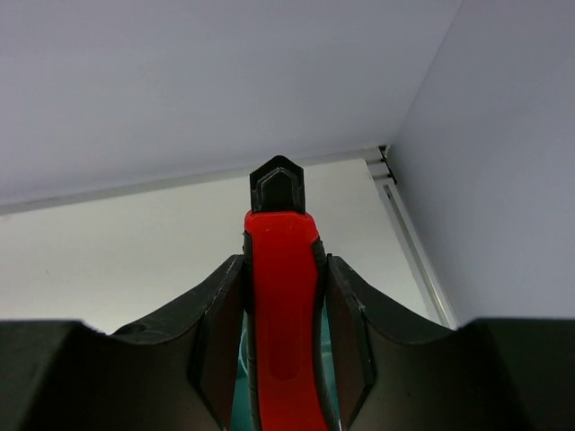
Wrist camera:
Which of these is closer to the viewer: pixel column 233, row 280 or pixel column 136, row 219?
pixel column 233, row 280
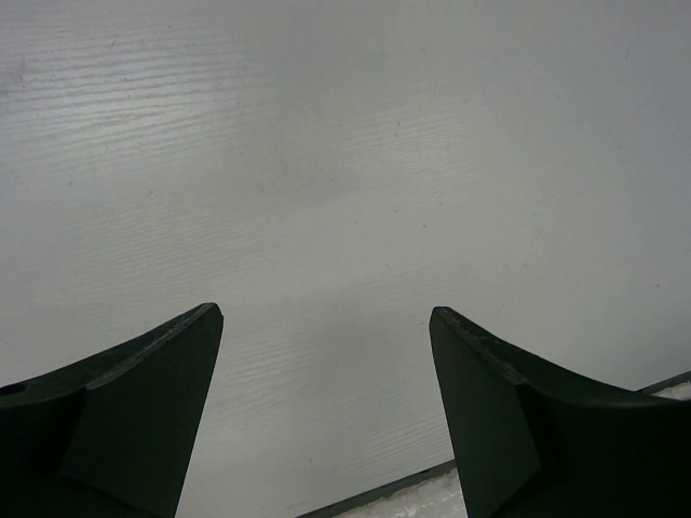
Which of these is closer to the viewer: pixel column 597, row 206 or pixel column 170, row 109?
pixel column 170, row 109
